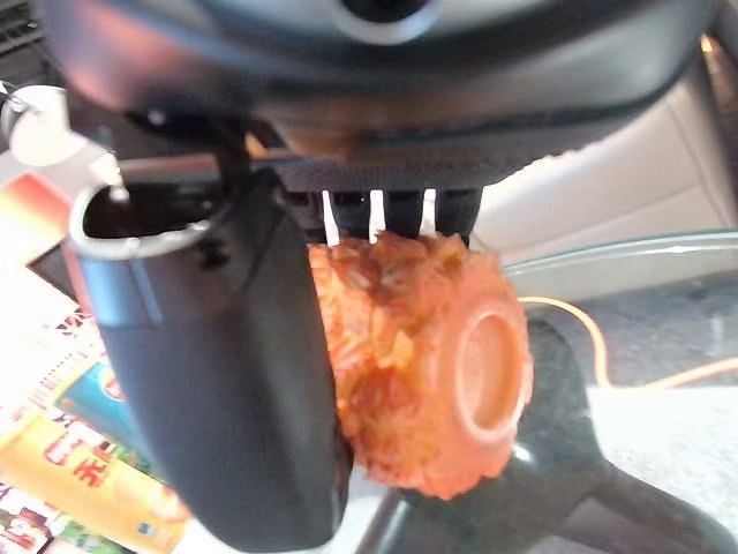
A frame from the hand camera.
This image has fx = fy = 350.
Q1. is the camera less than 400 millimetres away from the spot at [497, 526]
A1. yep

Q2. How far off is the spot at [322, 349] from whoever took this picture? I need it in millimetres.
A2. That's 71 millimetres.

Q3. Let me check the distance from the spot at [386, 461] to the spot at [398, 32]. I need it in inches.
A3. Looks like 3.6 inches.

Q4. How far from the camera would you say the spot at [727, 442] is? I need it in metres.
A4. 0.131 metres, roughly.

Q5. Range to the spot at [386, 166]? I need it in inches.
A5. Estimated at 2.6 inches.

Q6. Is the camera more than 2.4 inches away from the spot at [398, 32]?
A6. nope

